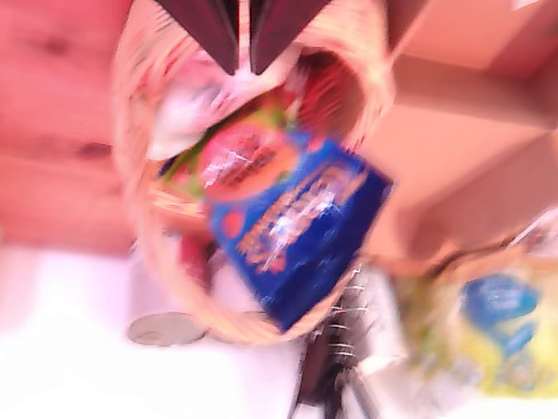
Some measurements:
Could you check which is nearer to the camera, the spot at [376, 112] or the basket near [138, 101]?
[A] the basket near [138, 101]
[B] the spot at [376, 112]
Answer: A
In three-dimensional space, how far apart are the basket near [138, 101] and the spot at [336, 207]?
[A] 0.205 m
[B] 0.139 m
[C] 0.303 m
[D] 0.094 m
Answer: B
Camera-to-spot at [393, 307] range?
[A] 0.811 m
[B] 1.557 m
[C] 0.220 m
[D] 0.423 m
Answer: A
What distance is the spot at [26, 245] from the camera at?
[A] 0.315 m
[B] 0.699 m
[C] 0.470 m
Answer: B
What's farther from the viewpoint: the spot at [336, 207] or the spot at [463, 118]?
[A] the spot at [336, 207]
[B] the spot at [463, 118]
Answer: B
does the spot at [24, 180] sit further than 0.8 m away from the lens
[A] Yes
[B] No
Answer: B
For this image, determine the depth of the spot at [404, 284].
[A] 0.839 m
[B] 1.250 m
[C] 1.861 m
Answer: A
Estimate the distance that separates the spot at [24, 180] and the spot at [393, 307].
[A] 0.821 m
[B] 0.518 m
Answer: B
